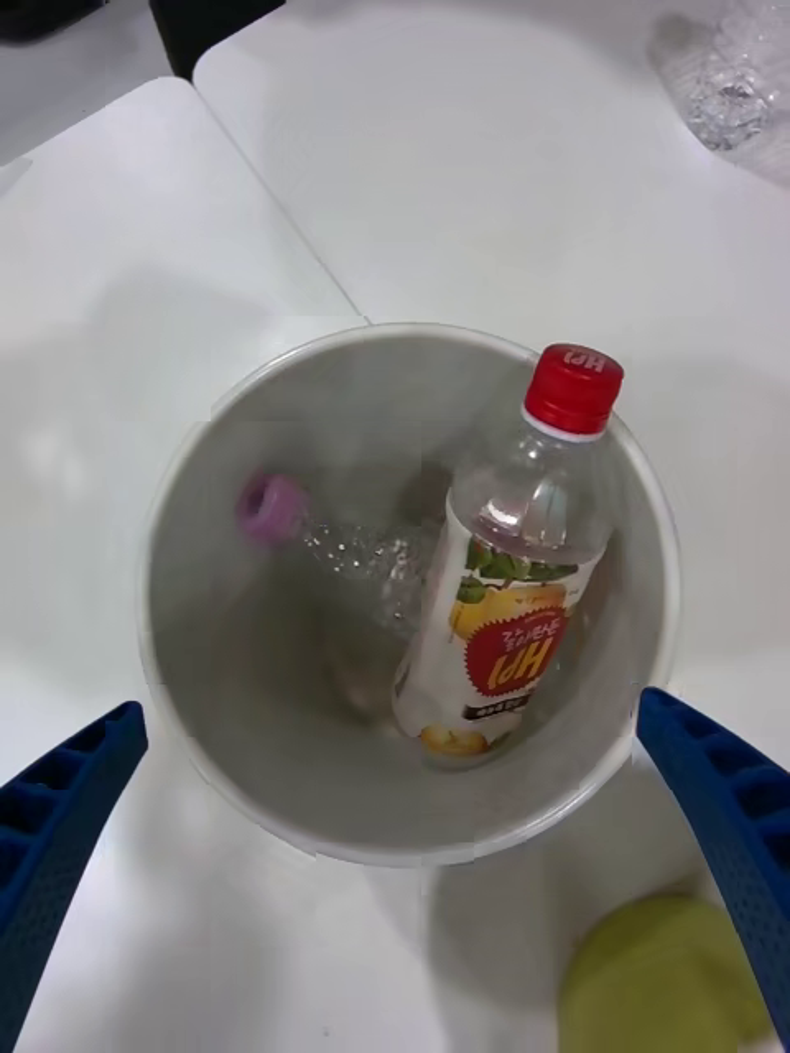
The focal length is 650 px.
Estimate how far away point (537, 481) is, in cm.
25.9
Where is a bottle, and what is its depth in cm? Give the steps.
Position in the image: (525, 528)
Endpoints: (445, 530), (588, 577)
Apparent size = √((588 − 445)² + (577 − 530)²) = 151 px
Physical size ≈ 6.1 cm
Depth = focal length × physical size / apparent size = 650 × 6.1 / 151 = 26.3 cm
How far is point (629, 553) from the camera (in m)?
0.264
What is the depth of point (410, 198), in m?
0.565
